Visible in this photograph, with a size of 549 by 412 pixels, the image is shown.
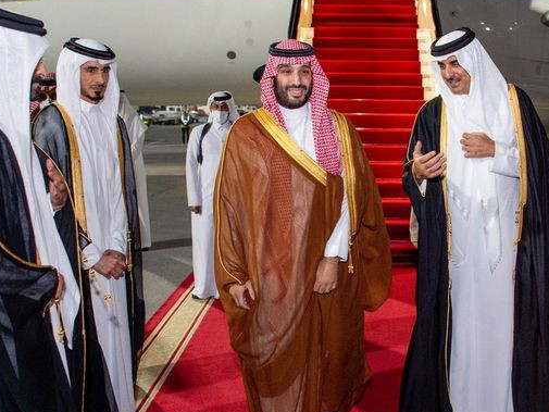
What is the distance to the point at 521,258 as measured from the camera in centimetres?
274

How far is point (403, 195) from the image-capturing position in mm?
6190

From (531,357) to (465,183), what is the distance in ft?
2.48

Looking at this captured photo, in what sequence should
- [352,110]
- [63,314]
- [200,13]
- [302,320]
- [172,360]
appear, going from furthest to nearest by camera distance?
1. [200,13]
2. [352,110]
3. [172,360]
4. [302,320]
5. [63,314]

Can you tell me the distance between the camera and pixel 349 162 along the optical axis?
9.39 feet

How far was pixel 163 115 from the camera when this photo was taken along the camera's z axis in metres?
43.2

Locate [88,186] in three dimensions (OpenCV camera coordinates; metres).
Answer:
(-0.73, -0.08, 2.90)

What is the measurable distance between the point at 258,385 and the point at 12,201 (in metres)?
1.22

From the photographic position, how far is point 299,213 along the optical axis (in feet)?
8.90

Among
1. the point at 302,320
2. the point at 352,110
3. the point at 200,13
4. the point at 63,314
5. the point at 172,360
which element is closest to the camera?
the point at 63,314

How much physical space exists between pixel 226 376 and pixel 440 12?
615 cm

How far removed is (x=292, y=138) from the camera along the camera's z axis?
2.80m

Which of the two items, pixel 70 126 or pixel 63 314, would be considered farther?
pixel 70 126

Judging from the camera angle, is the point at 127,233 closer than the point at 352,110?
Yes

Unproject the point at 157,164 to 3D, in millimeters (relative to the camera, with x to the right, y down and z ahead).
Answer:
(-2411, -868, 15029)

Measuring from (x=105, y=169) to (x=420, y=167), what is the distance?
1304mm

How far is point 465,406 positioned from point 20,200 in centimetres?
192

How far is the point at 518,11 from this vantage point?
828 centimetres

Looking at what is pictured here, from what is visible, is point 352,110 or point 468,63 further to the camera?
point 352,110

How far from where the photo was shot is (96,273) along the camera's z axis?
2862 mm

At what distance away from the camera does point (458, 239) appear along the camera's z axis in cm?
287

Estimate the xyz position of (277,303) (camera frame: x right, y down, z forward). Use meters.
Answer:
(0.02, 0.37, 2.71)

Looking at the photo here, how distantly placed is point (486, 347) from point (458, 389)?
21cm
